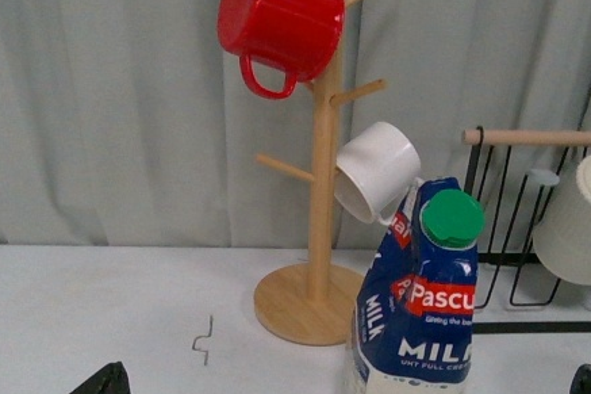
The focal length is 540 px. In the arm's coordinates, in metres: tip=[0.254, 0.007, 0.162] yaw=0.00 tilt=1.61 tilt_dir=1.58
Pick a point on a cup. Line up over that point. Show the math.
Cup: pixel (280, 15)
Going straight down, the gripper lands: below the picture
Error right in the picture ≈ -0.018 m
Error up in the picture ≈ 0.308 m
Picture right, in the arm's axes = (cos(yaw), sin(yaw)) = (cos(0.00), sin(0.00)) = (1.000, 0.000)
Picture up, in the arm's axes = (-sin(yaw), cos(yaw)) = (0.000, 1.000)
Move = error right × picture right + error up × picture up = -0.018 × (1.000, 0.000) + 0.308 × (0.000, 1.000) = (-0.018, 0.308) m
Goal = tip + move = (0.254, 0.007) + (-0.018, 0.308) = (0.236, 0.315) m
Distance to move = √((-0.018)² + 0.308²) = 0.309 m
Lined up before moving (within 0.02 m)? 0.309 ≥ 0.02, so no
